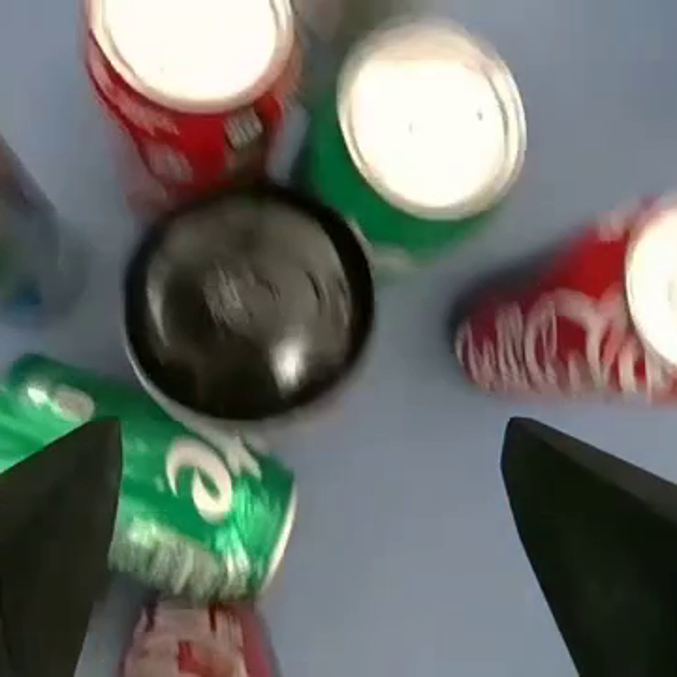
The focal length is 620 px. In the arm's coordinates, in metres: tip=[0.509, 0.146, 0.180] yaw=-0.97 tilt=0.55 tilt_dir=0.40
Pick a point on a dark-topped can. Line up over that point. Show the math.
Dark-topped can: at (249, 311)
Spot straight below the gripper: (247, 449)
Error right in the picture ≈ -0.011 m
Error up in the picture ≈ 0.026 m
Picture right, in the arm's axes = (cos(yaw), sin(yaw)) = (cos(-0.97), sin(-0.97)) = (0.565, -0.825)
Picture up, in the arm's axes = (-sin(yaw), cos(yaw)) = (0.825, 0.565)
Move = error right * picture right + error up * picture up = -0.011 * (0.565, -0.825) + 0.026 * (0.825, 0.565) = (0.015, 0.024) m
Target = tip + move = (0.509, 0.146) + (0.015, 0.024) = (0.524, 0.170) m
Length of the move = sqrt(0.015^2 + 0.024^2) = 0.028 m
Lined up already (within 0.02 m)? 0.028 >= 0.02, so no
